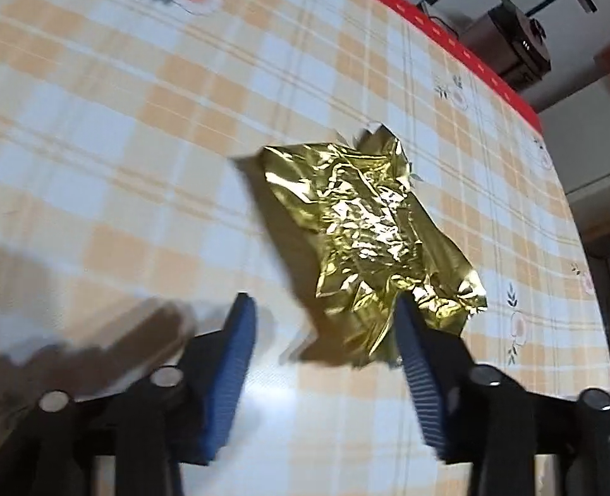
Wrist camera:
point (592, 376) farther than point (456, 322) by = 112 mm
camera depth of point (241, 169) = 192 mm
point (579, 220) z distance from camera = 1502 mm
point (543, 376) camera range = 297 mm
